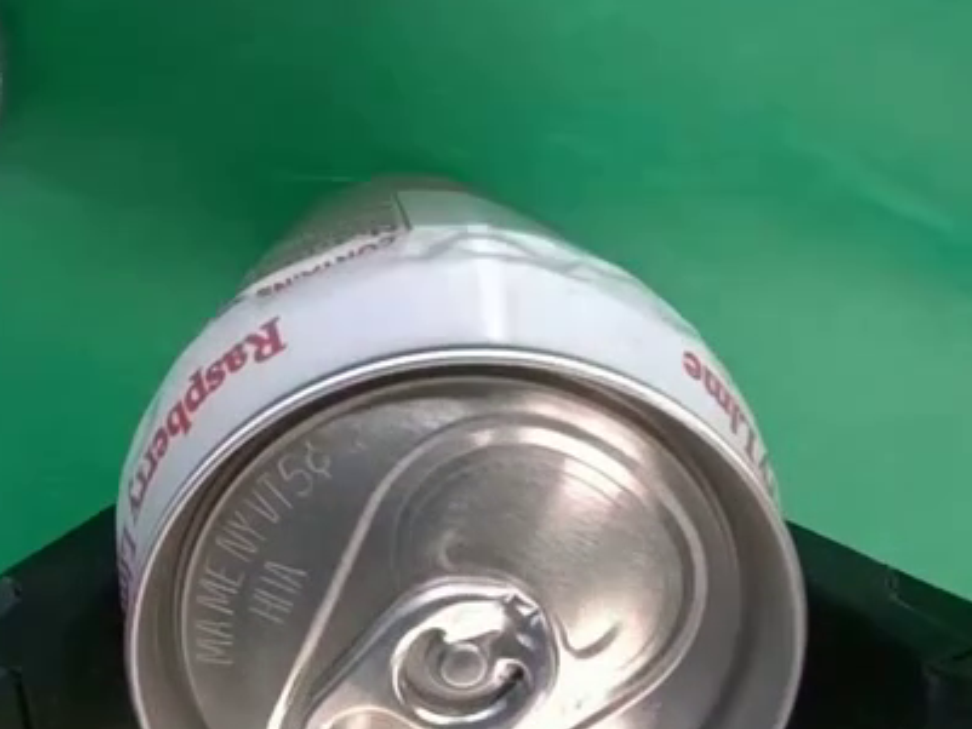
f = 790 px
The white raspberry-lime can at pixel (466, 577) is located 39 mm from the end effector's fingertips.
